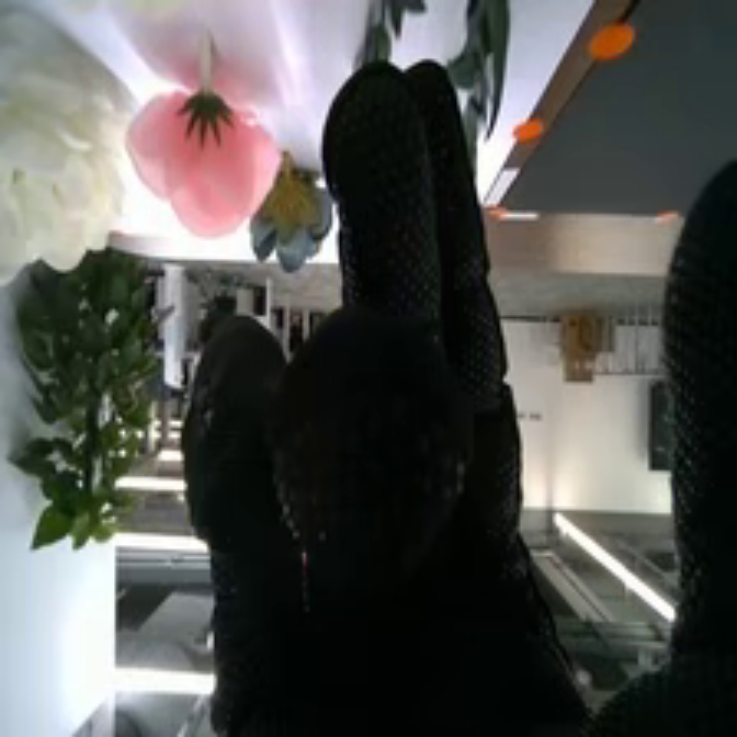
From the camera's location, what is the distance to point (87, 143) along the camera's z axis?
5.95 inches

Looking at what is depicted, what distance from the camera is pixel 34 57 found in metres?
0.14

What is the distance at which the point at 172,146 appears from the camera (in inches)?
5.41

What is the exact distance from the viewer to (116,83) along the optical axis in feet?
0.51

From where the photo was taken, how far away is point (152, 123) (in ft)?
0.46

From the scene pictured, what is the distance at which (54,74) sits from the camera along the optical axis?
141 mm
